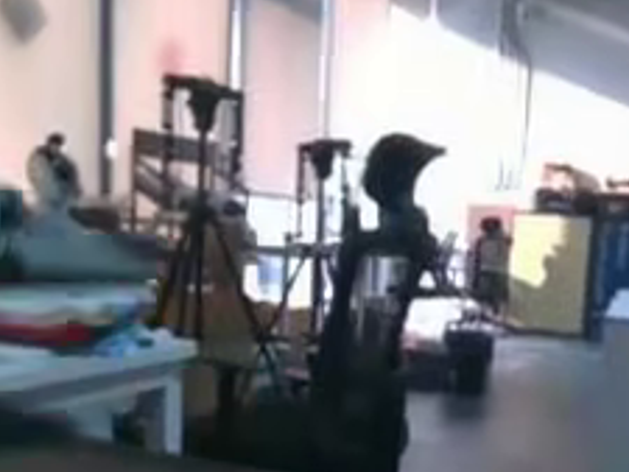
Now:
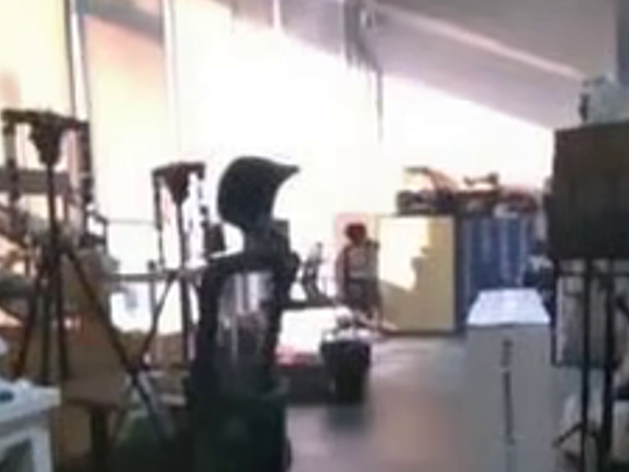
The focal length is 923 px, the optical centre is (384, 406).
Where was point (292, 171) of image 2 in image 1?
[438, 153]
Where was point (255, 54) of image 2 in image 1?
[408, 39]
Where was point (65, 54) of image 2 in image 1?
[226, 27]
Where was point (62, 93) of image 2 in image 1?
[219, 65]
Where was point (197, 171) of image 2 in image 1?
[342, 150]
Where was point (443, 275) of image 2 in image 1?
[574, 276]
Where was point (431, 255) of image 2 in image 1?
[565, 255]
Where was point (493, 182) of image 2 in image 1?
out of view
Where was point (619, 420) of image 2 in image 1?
out of view
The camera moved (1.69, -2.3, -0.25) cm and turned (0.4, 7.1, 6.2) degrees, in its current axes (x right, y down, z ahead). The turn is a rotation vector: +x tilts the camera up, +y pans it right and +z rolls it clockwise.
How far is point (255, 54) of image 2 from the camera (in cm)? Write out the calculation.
In image 1: (408, 39)
Lens distortion: small
Corrected for the turn = (408, 39) rotated by (-0.4, -7.1, -6.2) degrees = (254, 50)
Shift in y = 50 - 54 = -4 px, too small to triangulate
Depth by eye ≈ 658.4 cm
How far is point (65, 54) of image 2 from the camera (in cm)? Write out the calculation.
In image 1: (226, 27)
Lens distortion: small
Corrected for the turn = (226, 27) rotated by (-0.4, -7.1, -6.2) degrees = (64, 48)
Shift in y = 48 - 54 = -6 px, too small to triangulate
Depth by eye ≈ 551.1 cm
